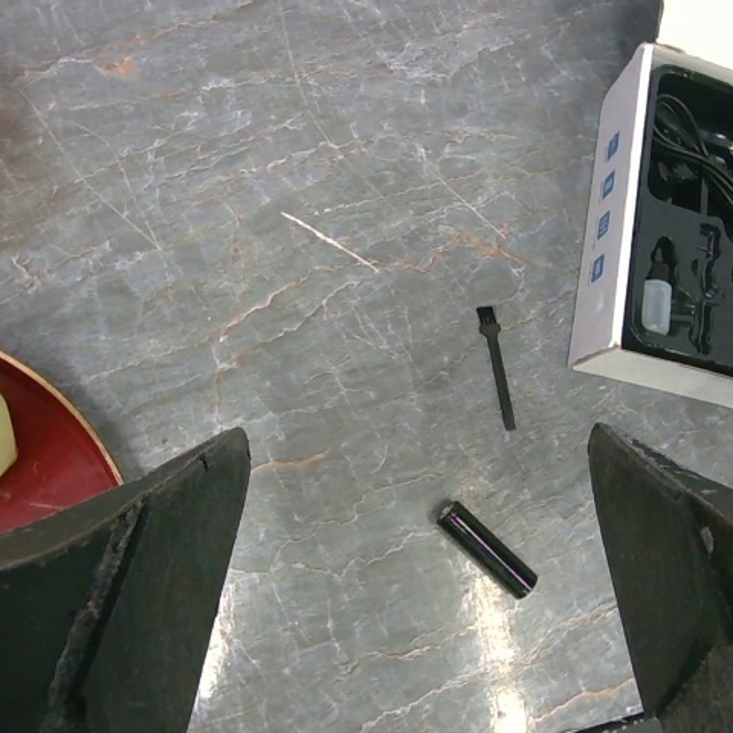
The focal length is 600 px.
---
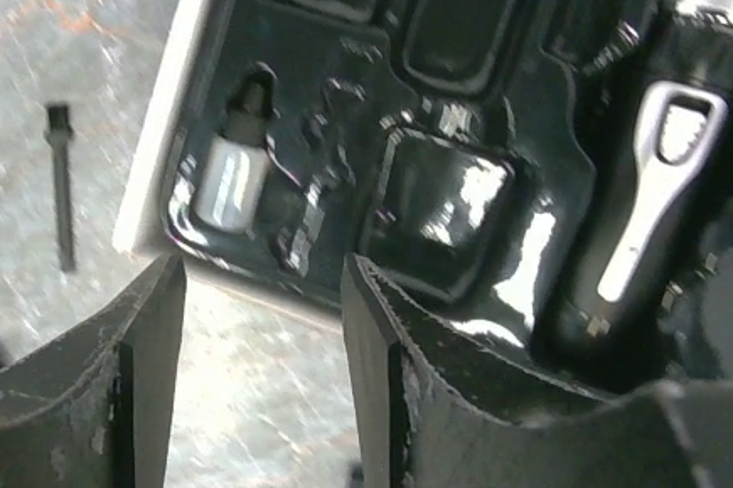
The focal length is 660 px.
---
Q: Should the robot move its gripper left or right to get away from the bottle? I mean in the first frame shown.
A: left
